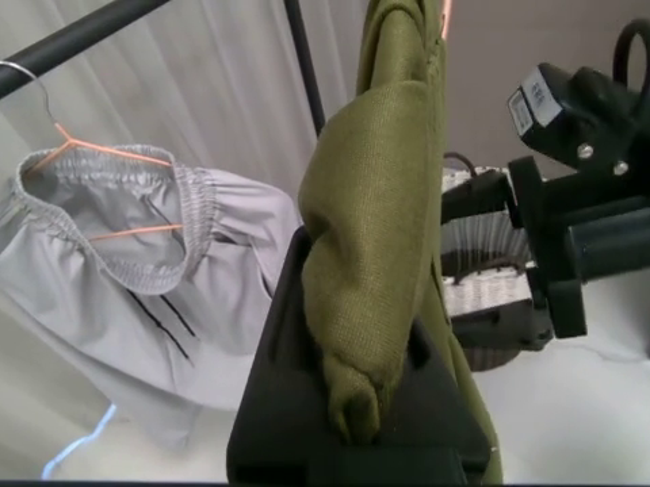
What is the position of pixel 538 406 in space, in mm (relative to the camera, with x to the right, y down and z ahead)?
(551, 424, 1171)

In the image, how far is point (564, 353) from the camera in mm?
1256

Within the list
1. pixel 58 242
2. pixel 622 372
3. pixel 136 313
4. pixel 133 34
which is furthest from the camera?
pixel 622 372

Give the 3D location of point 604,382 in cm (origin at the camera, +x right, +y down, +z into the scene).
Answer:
(72.5, 36.2, 118.5)

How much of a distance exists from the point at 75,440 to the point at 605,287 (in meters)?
1.705

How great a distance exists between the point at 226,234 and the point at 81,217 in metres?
0.178

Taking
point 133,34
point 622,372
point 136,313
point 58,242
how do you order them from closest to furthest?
point 58,242, point 136,313, point 133,34, point 622,372

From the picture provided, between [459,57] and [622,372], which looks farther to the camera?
[459,57]

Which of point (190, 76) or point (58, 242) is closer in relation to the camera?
point (58, 242)

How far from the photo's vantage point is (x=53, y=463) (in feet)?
4.224

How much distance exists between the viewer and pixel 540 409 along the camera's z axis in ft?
3.827

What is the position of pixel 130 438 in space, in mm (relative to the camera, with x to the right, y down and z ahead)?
(-605, 612, 1316)

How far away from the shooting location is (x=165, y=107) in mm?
1158

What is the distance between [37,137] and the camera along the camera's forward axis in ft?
3.080

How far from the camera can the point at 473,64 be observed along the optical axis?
158.7 cm

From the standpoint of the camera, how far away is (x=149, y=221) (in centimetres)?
51.6

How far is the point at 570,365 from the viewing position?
123.1 cm

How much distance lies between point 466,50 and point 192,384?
4.746 feet

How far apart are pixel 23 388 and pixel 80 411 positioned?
8.86 inches

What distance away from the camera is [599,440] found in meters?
1.093

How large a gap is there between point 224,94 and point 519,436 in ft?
4.062

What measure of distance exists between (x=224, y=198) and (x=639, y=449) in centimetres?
115.3

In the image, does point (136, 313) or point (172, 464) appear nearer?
point (136, 313)
